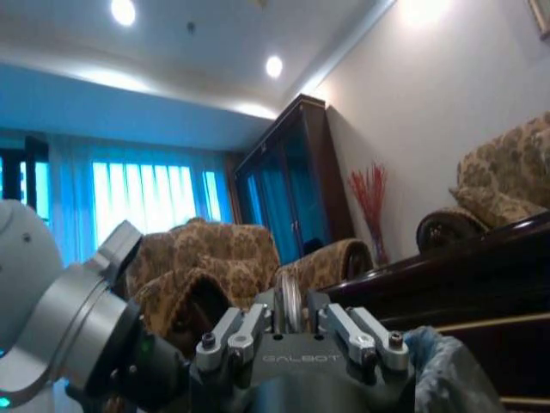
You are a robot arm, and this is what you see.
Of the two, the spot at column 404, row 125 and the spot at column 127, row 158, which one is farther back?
spot at column 127, row 158
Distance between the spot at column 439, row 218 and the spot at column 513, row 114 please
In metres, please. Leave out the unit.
1.07
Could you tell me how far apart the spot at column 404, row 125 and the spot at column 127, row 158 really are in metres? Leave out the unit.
3.19
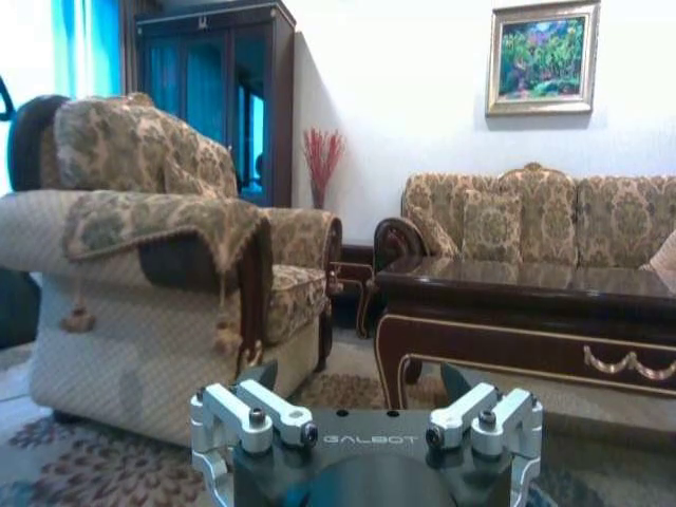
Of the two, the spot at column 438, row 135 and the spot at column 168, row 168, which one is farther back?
spot at column 438, row 135
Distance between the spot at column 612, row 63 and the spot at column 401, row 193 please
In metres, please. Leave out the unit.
1.77
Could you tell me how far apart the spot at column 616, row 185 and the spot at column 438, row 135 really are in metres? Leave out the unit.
1.32
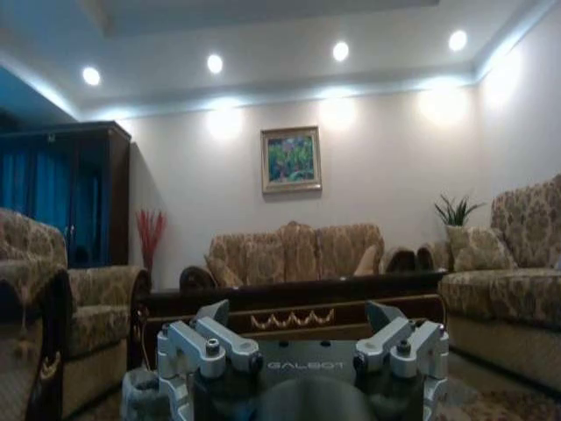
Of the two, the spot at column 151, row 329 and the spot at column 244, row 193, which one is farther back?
spot at column 244, row 193
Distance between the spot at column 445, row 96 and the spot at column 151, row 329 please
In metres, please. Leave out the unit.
4.07
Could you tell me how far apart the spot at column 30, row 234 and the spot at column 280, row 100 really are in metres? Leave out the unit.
2.90
